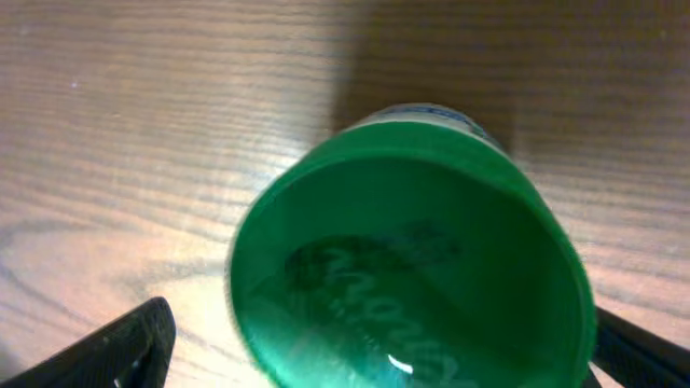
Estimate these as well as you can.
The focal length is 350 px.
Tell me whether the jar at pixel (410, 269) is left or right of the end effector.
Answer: Right
